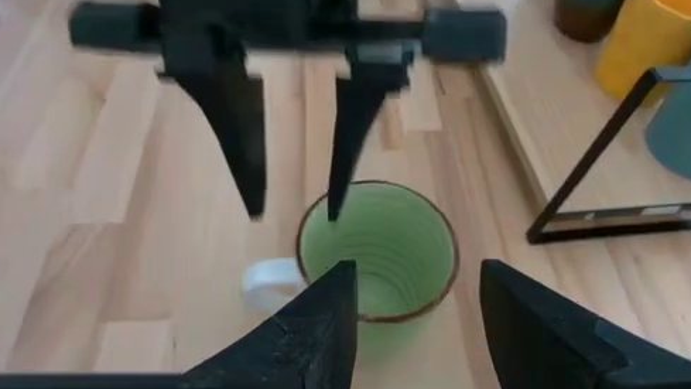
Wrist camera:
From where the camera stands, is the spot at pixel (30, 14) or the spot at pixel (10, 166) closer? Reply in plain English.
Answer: It's the spot at pixel (10, 166).
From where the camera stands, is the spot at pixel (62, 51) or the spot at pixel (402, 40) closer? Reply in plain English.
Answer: It's the spot at pixel (402, 40).
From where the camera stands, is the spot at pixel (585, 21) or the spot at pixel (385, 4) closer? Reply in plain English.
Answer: It's the spot at pixel (585, 21).
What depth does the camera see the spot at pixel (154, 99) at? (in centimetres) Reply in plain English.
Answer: 44.7 cm, roughly.
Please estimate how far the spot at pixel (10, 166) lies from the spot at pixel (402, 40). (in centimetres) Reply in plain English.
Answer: I get 35.5 cm.
